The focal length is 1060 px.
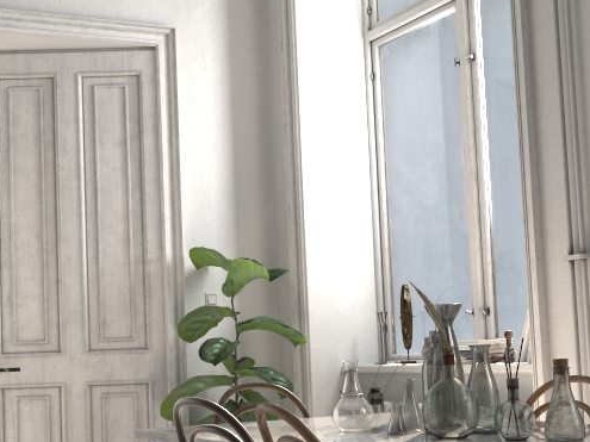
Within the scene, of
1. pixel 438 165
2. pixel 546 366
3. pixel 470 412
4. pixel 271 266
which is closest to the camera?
pixel 470 412

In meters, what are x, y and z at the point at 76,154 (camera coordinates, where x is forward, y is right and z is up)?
(6.00, -1.25, 0.38)

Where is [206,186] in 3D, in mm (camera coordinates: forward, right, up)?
(6159, -516, 201)

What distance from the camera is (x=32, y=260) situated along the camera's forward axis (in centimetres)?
591

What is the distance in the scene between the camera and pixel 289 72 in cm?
619

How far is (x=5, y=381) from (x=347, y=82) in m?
2.62

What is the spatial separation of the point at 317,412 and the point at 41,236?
186 centimetres

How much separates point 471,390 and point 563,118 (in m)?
1.56

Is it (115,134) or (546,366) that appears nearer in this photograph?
(546,366)

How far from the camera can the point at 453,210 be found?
18.7 ft

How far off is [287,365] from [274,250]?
69 centimetres

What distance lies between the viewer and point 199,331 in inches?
233

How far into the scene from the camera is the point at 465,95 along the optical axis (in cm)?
555

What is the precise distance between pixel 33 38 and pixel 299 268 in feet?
6.48

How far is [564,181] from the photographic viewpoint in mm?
4211

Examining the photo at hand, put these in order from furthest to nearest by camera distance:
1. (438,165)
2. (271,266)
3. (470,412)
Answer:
(271,266) > (438,165) > (470,412)

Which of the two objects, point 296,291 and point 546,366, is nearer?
point 546,366

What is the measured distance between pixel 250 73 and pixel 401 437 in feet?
12.3

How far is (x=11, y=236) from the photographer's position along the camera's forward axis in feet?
19.4

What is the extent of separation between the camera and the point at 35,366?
5820 millimetres

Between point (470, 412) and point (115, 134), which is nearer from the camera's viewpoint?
point (470, 412)

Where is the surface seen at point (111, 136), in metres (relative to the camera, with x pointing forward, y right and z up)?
(6.05, -1.06, 0.49)

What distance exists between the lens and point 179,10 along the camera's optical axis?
6217mm
